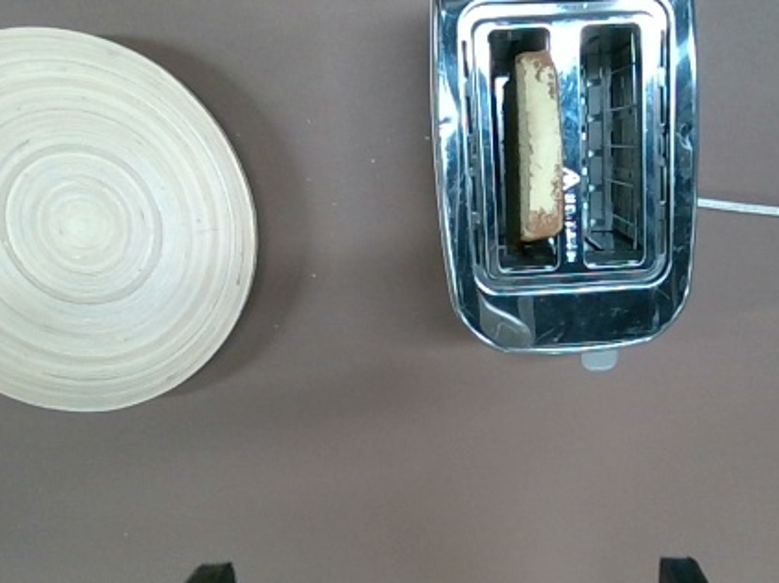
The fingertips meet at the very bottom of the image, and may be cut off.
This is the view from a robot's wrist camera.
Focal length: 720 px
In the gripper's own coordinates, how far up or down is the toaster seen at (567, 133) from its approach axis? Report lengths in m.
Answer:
Up 0.133 m
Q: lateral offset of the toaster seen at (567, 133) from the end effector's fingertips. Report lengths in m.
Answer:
Right 0.054 m
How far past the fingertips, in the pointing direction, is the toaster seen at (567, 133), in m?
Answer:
0.265 m
